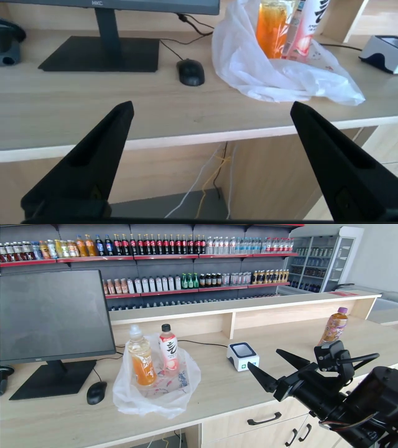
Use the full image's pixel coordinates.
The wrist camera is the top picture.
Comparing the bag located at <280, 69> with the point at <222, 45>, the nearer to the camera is the bag located at <280, 69>.
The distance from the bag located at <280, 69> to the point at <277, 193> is 50.4 centimeters.
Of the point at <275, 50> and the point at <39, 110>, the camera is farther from the point at <275, 50>.
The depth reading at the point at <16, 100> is 31.9 centimeters.
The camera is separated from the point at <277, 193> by 69.7 centimeters.
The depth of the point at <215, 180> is 117.1 centimeters.
